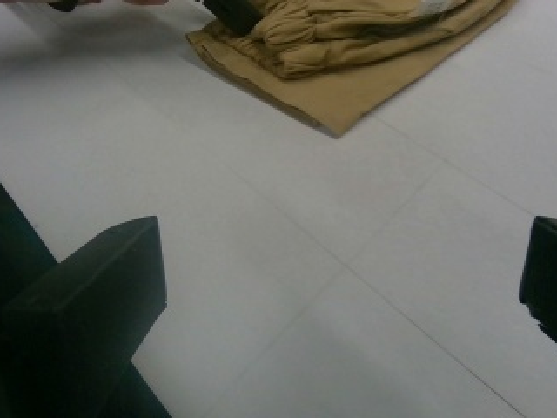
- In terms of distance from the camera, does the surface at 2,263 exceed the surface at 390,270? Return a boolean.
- true
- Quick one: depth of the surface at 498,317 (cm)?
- about 17.9 cm
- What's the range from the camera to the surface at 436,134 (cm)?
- about 23.8 cm
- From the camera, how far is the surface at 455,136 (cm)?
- about 23.6 cm
